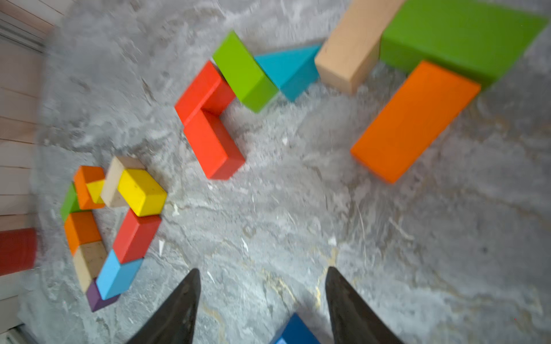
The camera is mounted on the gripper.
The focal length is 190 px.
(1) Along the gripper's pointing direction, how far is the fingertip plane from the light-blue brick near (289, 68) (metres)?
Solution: 0.099
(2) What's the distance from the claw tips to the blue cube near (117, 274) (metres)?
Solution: 0.237
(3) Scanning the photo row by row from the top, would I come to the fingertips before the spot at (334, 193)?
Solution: no
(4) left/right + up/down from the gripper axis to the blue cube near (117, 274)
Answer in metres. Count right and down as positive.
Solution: -0.180, +0.124
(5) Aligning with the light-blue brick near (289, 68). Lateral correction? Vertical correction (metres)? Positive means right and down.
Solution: +0.018, -0.087
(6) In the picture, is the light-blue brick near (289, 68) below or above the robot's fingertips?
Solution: above
